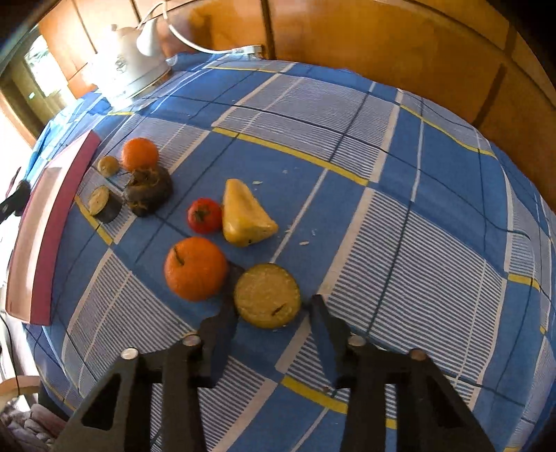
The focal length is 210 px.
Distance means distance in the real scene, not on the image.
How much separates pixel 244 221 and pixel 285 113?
15.3 centimetres

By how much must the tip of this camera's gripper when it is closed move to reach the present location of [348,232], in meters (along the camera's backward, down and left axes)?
(-0.016, -0.044, -0.052)

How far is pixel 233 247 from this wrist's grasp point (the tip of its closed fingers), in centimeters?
4.8

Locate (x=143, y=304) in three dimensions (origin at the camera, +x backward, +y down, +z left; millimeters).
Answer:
(-135, 46, 98)

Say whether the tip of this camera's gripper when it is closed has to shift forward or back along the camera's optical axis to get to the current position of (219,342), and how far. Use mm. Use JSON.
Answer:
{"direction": "back", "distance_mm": 50}

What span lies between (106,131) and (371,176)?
1.333ft

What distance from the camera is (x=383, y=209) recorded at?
149mm

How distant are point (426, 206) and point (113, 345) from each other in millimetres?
283

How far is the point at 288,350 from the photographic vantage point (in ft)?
0.39

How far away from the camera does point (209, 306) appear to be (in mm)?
133

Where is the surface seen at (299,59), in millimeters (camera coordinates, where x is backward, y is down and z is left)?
(-279, -331, -46)

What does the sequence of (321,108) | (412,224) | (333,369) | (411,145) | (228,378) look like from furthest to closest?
(321,108) > (411,145) > (412,224) > (228,378) > (333,369)

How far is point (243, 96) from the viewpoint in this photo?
22.3cm

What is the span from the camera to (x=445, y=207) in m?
0.14

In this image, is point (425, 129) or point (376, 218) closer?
point (376, 218)

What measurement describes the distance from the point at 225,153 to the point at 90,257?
17.0cm

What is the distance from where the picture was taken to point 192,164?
0.604ft

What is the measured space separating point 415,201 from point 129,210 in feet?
0.85

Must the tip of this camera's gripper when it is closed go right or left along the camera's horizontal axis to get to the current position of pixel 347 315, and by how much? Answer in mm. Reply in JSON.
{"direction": "right", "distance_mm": 46}

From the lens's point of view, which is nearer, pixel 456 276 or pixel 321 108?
pixel 456 276

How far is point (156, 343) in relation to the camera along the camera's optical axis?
12.3cm

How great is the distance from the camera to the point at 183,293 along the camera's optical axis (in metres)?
0.11

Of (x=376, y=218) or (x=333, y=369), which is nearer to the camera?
(x=333, y=369)

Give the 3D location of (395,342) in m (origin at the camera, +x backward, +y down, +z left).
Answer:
(-0.112, 0.065, -0.079)

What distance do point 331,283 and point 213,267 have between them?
74 millimetres

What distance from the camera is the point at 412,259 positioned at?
132mm

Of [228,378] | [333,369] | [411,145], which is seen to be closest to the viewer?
[333,369]
